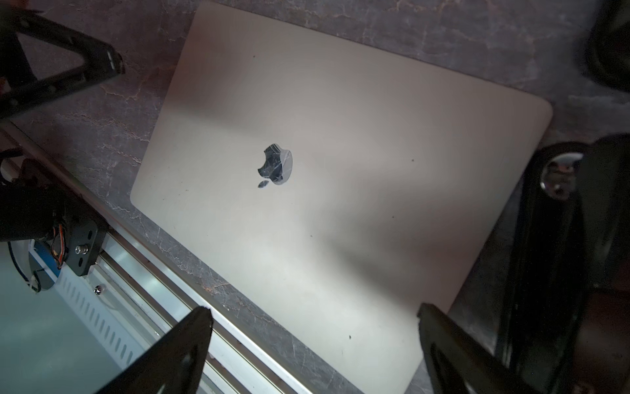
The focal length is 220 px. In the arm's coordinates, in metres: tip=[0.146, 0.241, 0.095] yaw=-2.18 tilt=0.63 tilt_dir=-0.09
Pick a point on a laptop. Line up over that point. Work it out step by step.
Laptop: pixel (335, 160)
Going straight down, the gripper lands at: (347, 270)
Offset right in the picture ≈ -0.008 m
Offset up in the picture ≈ 0.080 m
Picture right, in the arm's axes = (cos(yaw), sin(yaw)) = (cos(-2.18), sin(-2.18)) = (-0.572, -0.820)
Picture up, in the arm's axes = (-sin(yaw), cos(yaw)) = (0.820, -0.572)
Move = offset right × picture right + offset up × picture up = -0.008 × (-0.572, -0.820) + 0.080 × (0.820, -0.572) = (0.070, -0.039) m
Target = tip + move = (0.146, 0.241) + (0.070, -0.039) = (0.216, 0.202) m
Distance to move = √(0.070² + (-0.039)²) = 0.080 m
Lined up before moving (within 0.02 m)? 0.080 ≥ 0.02, so no
